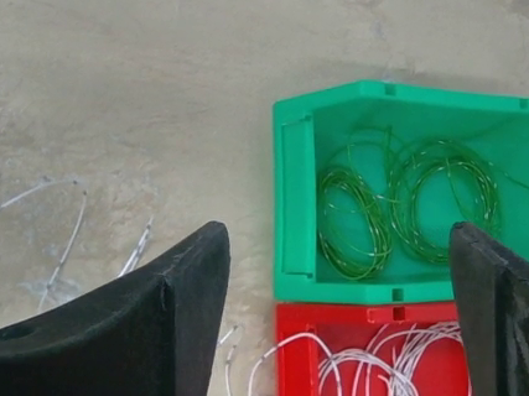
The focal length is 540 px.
measured depth of the green bin at (291, 180) (centimeters): 32.0
